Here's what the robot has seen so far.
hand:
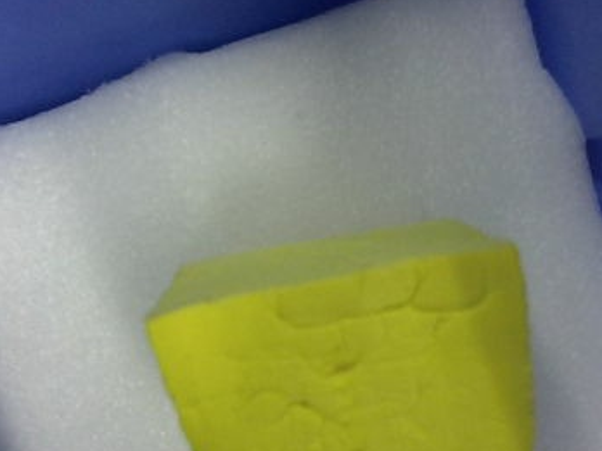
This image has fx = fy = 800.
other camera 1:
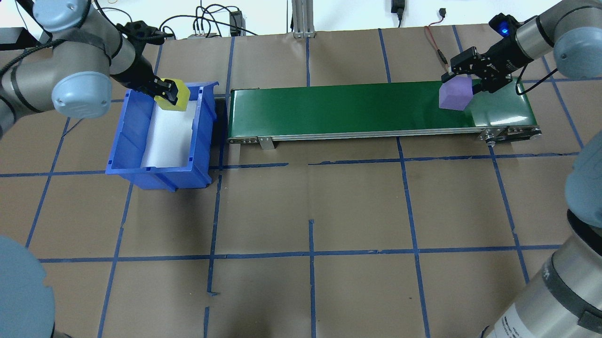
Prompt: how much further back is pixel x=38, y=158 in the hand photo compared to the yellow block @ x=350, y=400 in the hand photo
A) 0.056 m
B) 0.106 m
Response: A

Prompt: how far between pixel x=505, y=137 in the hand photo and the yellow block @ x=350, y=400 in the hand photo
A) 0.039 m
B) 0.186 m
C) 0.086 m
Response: C

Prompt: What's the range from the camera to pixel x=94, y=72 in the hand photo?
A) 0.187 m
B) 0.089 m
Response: A

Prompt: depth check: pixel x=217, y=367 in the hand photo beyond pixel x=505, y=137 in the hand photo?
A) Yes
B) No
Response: B

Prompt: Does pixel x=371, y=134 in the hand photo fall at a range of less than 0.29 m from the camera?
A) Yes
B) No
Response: A

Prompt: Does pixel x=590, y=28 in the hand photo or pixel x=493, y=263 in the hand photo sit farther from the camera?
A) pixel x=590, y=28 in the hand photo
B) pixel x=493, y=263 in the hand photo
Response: A

